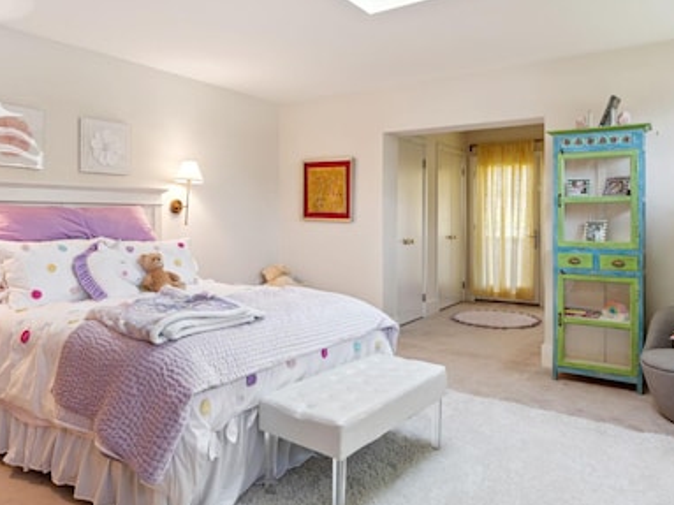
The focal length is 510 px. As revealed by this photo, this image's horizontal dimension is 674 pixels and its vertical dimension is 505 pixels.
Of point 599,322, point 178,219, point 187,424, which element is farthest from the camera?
point 178,219

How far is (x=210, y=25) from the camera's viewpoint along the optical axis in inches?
127

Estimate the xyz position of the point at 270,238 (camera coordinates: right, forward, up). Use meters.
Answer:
(-0.73, 5.56, 0.17)

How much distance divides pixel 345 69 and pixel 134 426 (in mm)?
3319

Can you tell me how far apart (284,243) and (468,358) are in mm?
2333

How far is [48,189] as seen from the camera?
3530 mm

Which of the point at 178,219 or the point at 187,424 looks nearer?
the point at 187,424

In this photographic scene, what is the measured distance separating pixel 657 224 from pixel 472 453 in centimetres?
232

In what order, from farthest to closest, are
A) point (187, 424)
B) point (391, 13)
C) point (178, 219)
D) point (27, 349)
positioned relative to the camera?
point (178, 219) > point (391, 13) > point (27, 349) > point (187, 424)

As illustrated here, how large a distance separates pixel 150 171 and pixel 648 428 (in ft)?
13.0

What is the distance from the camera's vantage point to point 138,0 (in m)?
2.86

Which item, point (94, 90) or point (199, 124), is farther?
point (199, 124)

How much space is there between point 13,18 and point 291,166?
2946mm

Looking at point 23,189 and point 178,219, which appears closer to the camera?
point 23,189

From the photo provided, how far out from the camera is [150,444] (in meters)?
1.87

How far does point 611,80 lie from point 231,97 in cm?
335

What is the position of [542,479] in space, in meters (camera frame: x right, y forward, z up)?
(0.93, 2.40, -1.02)

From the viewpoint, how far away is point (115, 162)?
3.96m

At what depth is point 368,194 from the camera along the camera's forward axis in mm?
5161

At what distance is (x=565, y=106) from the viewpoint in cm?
399

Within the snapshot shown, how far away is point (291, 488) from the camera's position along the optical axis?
2.33 meters

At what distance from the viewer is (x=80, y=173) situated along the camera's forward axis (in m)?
3.77

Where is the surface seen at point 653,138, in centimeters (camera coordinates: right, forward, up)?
(231, 370, 84)
